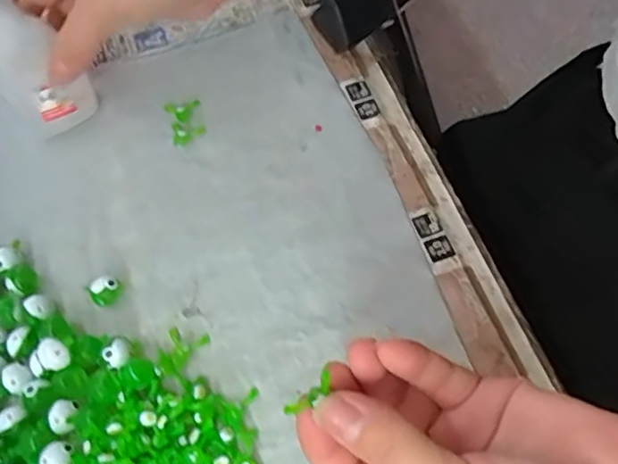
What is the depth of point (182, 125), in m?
0.348
